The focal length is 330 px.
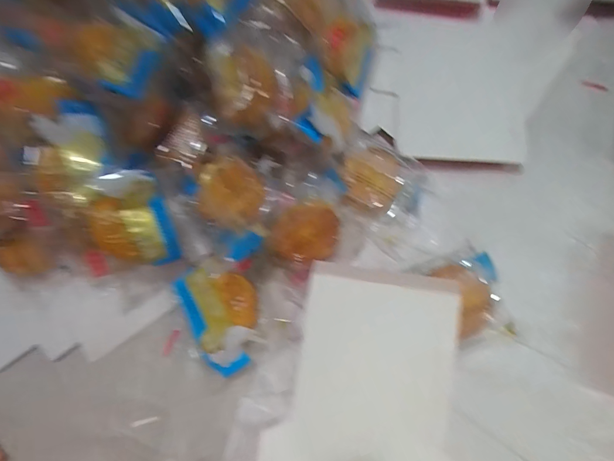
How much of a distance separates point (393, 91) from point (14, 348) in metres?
0.49

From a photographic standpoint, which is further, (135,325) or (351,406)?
(135,325)

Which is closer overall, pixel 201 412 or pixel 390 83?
pixel 201 412

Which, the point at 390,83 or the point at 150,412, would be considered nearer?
the point at 150,412

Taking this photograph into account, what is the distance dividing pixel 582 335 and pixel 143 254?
39.3 cm

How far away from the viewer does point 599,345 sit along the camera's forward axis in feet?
0.92

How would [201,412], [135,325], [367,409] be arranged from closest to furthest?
1. [367,409]
2. [201,412]
3. [135,325]

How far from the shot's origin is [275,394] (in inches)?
12.18

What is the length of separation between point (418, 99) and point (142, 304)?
36.7 centimetres

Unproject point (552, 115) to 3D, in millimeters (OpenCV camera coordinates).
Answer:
(252, -118, 342)

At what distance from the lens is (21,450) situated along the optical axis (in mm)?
314

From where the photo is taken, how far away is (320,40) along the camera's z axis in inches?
12.45

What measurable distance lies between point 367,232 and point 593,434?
0.788 feet

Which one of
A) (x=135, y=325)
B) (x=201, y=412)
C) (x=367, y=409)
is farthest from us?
(x=135, y=325)

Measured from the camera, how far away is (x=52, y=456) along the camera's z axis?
0.31 m

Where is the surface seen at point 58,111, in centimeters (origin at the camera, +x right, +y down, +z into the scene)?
(-21.7, -10.4, 29.1)

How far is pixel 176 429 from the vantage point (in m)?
0.31

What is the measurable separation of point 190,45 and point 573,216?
1.357ft

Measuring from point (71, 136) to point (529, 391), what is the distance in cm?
45.3

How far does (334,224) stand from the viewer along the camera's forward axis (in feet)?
1.00

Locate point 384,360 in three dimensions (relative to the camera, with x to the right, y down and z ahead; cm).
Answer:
(6.7, 11.3, 28.8)

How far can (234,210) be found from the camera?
29.1 centimetres

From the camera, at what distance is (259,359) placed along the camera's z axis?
31.8cm
